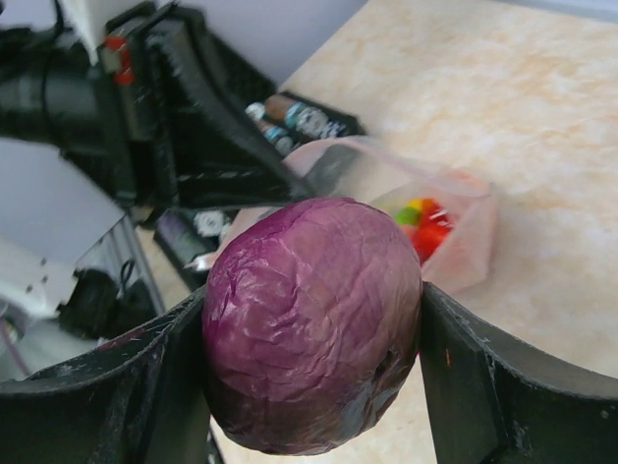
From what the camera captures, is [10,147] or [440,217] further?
[10,147]

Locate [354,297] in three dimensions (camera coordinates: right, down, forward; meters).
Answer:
(0.012, 0.017, 0.107)

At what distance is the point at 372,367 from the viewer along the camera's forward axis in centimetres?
10.9

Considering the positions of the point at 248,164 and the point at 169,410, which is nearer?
the point at 169,410

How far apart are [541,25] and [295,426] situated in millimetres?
652

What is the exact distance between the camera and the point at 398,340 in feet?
0.38

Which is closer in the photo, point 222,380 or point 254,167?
point 222,380

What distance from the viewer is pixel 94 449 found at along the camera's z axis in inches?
2.47

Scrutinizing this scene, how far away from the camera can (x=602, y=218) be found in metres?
0.40

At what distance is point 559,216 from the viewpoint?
0.42 meters

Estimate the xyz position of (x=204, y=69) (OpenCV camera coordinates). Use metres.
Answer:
(-0.053, -0.083, 0.220)

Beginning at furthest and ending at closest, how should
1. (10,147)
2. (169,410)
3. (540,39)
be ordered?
(10,147), (540,39), (169,410)

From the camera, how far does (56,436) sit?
2.15 inches

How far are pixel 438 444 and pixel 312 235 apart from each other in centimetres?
6.7

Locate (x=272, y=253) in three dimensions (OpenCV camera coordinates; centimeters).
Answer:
(-0.9, 0.5, 10.9)

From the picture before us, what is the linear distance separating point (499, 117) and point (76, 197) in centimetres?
75.4

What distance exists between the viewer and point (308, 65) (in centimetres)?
82.4

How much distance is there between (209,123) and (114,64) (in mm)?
49

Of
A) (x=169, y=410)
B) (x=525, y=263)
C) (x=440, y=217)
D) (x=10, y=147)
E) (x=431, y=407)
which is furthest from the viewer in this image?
(x=10, y=147)

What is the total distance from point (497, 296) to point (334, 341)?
0.36m

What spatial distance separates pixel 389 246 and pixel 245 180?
0.14 meters

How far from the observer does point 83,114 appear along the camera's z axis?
21.7 centimetres

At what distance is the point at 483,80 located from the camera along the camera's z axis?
0.57 m
